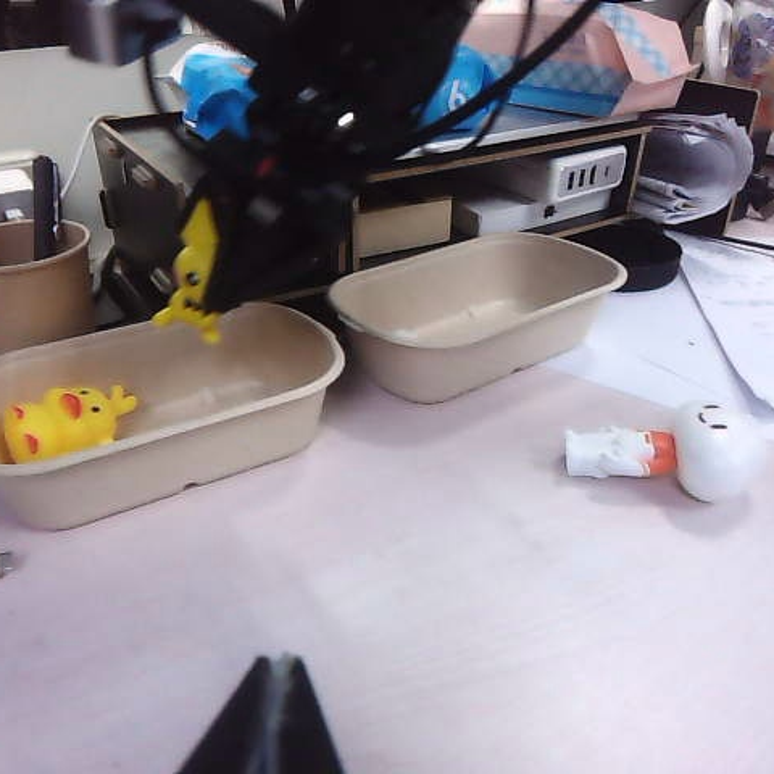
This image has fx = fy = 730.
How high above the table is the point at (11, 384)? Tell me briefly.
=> Measured up from the table, the point at (11, 384) is at 3.8 cm.
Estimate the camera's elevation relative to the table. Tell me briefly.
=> The camera is 22.5 cm above the table.
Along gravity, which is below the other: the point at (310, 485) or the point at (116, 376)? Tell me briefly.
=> The one that's lower is the point at (310, 485).
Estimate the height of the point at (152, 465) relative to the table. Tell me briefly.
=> Relative to the table, the height of the point at (152, 465) is 2.7 cm.
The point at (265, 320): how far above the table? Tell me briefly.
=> Measured up from the table, the point at (265, 320) is at 4.3 cm.
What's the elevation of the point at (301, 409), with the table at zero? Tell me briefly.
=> Measured up from the table, the point at (301, 409) is at 3.4 cm.
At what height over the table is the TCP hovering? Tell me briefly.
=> The tool tip's height over the table is 14.3 cm.
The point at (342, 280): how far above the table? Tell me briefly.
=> Measured up from the table, the point at (342, 280) is at 5.0 cm.
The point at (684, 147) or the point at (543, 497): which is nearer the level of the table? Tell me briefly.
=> The one that's lower is the point at (543, 497).
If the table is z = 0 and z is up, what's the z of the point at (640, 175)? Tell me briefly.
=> Measured up from the table, the point at (640, 175) is at 6.4 cm.
